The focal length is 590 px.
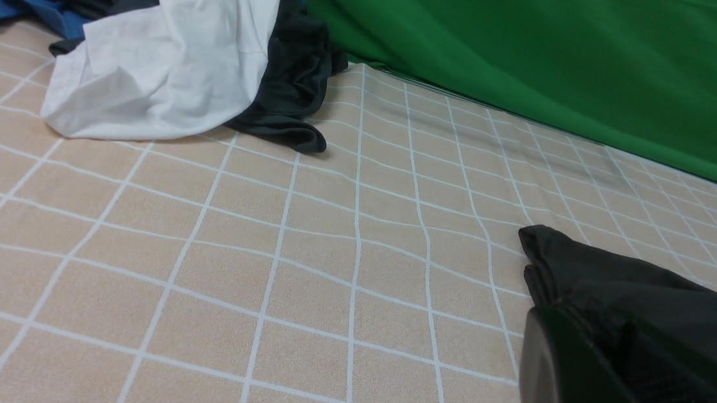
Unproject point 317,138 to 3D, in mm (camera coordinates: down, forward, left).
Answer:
(-46, 430, 30)

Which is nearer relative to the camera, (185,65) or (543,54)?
(185,65)

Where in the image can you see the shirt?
(608, 273)

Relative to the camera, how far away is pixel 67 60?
1.324 feet

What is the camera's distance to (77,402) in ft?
0.75

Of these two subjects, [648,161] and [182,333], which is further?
[648,161]

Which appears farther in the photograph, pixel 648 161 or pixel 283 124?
pixel 648 161

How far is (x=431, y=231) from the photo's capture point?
41.1cm

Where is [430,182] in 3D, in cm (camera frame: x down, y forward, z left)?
(-1.5, 46.9, -5.7)

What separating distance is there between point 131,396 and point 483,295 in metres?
0.22

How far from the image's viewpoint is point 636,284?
387 millimetres

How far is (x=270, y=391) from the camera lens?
0.26 meters

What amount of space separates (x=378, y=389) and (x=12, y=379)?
0.16 meters

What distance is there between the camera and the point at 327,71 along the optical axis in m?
0.53

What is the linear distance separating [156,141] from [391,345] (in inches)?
8.10

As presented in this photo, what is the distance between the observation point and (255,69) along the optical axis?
1.460 feet

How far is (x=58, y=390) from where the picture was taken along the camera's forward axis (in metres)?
0.23

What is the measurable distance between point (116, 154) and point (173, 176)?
3.8 cm
